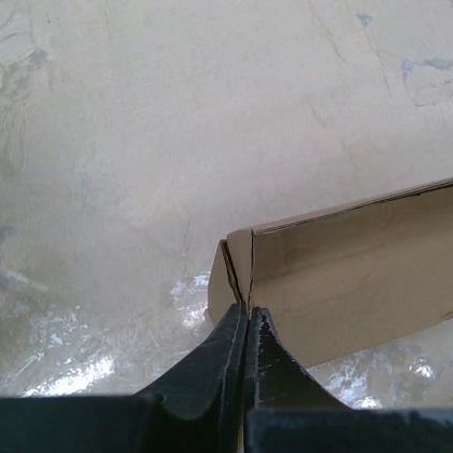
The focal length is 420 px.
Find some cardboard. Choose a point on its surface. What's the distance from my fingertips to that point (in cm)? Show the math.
Where the fingertips would meet: pixel (249, 315), depth ≈ 14.8 cm
Cardboard: pixel (350, 277), depth ≈ 18.6 cm
Forward = object depth - fingertip depth = 18.6 - 14.8 = 3.8 cm
Right of the fingertips ≈ 4.2 cm
Down from the fingertips ≈ -1.0 cm
Straight-line distance = √(forward² + right² + down²) = √(3.8² + 4.2² + (-1.0)²) = 5.8 cm
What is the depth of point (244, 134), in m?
0.390
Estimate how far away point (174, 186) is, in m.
0.366
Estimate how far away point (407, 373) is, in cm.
36.0
